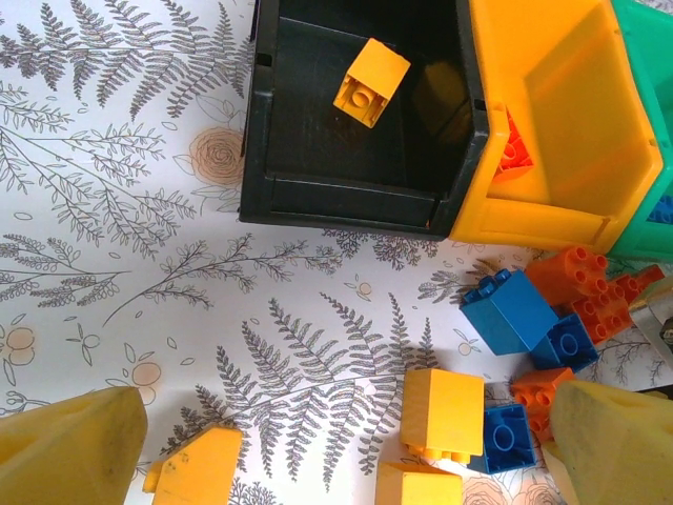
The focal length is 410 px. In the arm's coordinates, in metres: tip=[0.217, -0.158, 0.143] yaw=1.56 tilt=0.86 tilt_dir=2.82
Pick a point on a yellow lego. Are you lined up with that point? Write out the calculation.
Yellow lego: at (374, 76)
Going straight down, the gripper lands at: (264, 405)
Offset right in the picture ≈ 0.053 m
Offset up in the picture ≈ 0.193 m
Picture right, in the arm's axes = (cos(yaw), sin(yaw)) = (cos(1.56), sin(1.56)) = (0.011, 1.000)
Picture up, in the arm's axes = (-sin(yaw), cos(yaw)) = (-1.000, 0.011)
Move = offset right × picture right + offset up × picture up = 0.053 × (0.011, 1.000) + 0.193 × (-1.000, 0.011) = (-0.192, 0.055) m
New position = tip + move = (0.217, -0.158) + (-0.192, 0.055) = (0.025, -0.103) m
Length of the move = √((-0.192)² + 0.055²) = 0.200 m
Lined up (within 0.02 m)? 0.200 ≥ 0.02, so no
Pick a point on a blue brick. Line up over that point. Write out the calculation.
Blue brick: at (506, 309)
Going straight down, the gripper lands at: (264, 405)
Offset right in the picture ≈ 0.130 m
Offset up in the picture ≈ 0.049 m
Picture right, in the arm's axes = (cos(yaw), sin(yaw)) = (cos(1.56), sin(1.56)) = (0.011, 1.000)
Picture up, in the arm's axes = (-sin(yaw), cos(yaw)) = (-1.000, 0.011)
Move = offset right × picture right + offset up × picture up = 0.130 × (0.011, 1.000) + 0.049 × (-1.000, 0.011) = (-0.048, 0.131) m
New position = tip + move = (0.217, -0.158) + (-0.048, 0.131) = (0.169, -0.027) m
Length of the move = √((-0.048)² + 0.131²) = 0.140 m
Lined up already (within 0.02 m)? 0.140 ≥ 0.02, so no
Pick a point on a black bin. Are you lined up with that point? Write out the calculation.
Black bin: at (307, 47)
Going straight down, the gripper lands at: (264, 405)
Offset right in the picture ≈ 0.016 m
Offset up in the picture ≈ 0.236 m
Picture right, in the arm's axes = (cos(yaw), sin(yaw)) = (cos(1.56), sin(1.56)) = (0.011, 1.000)
Picture up, in the arm's axes = (-sin(yaw), cos(yaw)) = (-1.000, 0.011)
Move = offset right × picture right + offset up × picture up = 0.016 × (0.011, 1.000) + 0.236 × (-1.000, 0.011) = (-0.236, 0.019) m
New position = tip + move = (0.217, -0.158) + (-0.236, 0.019) = (-0.019, -0.139) m
Length of the move = √((-0.236)² + 0.019²) = 0.237 m
Lined up (within 0.02 m)? 0.237 ≥ 0.02, so no
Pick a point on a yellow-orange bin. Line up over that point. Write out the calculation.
Yellow-orange bin: at (554, 68)
Going straight down, the gripper lands at: (264, 405)
Offset right in the picture ≈ 0.208 m
Offset up in the picture ≈ 0.244 m
Picture right, in the arm's axes = (cos(yaw), sin(yaw)) = (cos(1.56), sin(1.56)) = (0.011, 1.000)
Picture up, in the arm's axes = (-sin(yaw), cos(yaw)) = (-1.000, 0.011)
Move = offset right × picture right + offset up × picture up = 0.208 × (0.011, 1.000) + 0.244 × (-1.000, 0.011) = (-0.242, 0.211) m
New position = tip + move = (0.217, -0.158) + (-0.242, 0.211) = (-0.025, 0.053) m
Length of the move = √((-0.242)² + 0.211²) = 0.321 m
Lined up already (within 0.02 m)? 0.321 ≥ 0.02, so no
